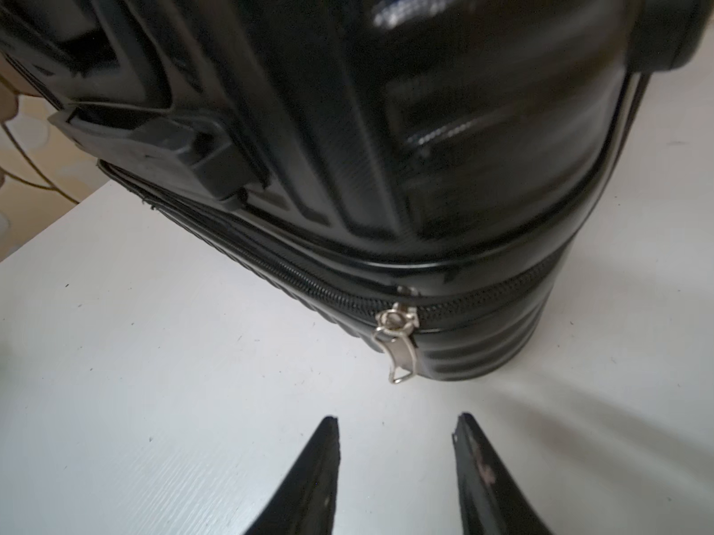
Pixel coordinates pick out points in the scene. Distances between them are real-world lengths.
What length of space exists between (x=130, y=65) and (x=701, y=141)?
365 millimetres

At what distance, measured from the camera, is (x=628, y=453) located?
0.134m

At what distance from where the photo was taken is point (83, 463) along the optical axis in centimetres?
24.3

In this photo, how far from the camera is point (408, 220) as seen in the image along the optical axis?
0.240 feet

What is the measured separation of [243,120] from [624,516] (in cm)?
20.7

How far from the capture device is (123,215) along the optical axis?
18.17 inches

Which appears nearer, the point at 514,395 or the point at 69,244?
the point at 514,395

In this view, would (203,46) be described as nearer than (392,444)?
Yes

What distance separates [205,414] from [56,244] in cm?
41.9

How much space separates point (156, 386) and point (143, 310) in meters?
0.094

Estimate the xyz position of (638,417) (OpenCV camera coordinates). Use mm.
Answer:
(144, 71, 139)

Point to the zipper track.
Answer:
[308,289]

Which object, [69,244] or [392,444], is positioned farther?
[69,244]

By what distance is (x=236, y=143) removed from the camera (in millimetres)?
81

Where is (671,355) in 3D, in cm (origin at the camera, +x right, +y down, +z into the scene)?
(17.2, 4.5, 14.7)

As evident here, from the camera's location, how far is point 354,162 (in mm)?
66

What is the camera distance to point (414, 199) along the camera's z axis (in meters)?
0.068

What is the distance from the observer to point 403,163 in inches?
2.43
